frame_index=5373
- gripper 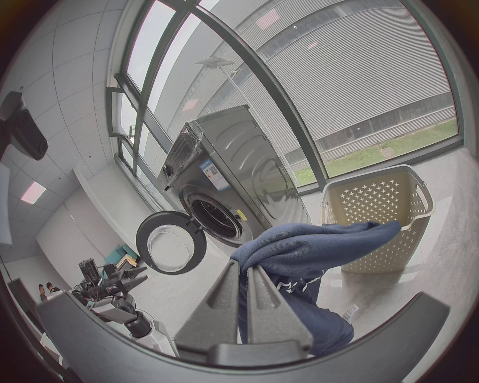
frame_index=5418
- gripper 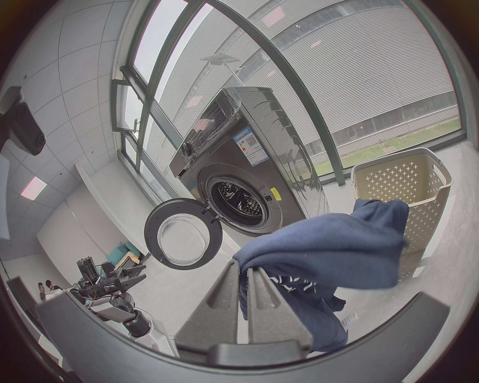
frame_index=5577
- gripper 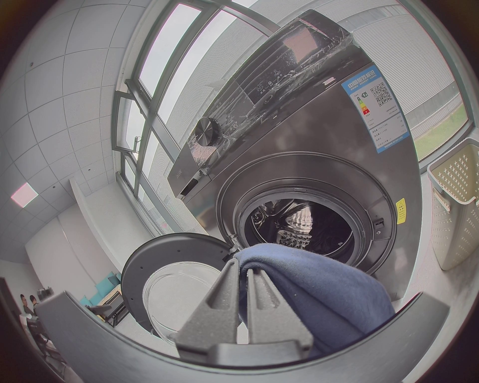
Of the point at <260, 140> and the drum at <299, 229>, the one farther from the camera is the drum at <299, 229>.
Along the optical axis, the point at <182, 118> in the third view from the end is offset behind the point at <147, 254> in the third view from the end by 0.645 metres.
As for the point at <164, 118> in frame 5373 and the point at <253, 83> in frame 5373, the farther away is the point at <164, 118> in frame 5373.
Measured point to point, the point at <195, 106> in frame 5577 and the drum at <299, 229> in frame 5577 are 1.361 metres apart.
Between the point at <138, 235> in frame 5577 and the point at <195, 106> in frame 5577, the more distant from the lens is the point at <138, 235> in frame 5577.
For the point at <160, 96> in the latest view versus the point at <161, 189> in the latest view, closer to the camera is the point at <160, 96> in the latest view.
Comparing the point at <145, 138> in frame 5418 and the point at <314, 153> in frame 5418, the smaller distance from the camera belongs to the point at <314, 153> in frame 5418.
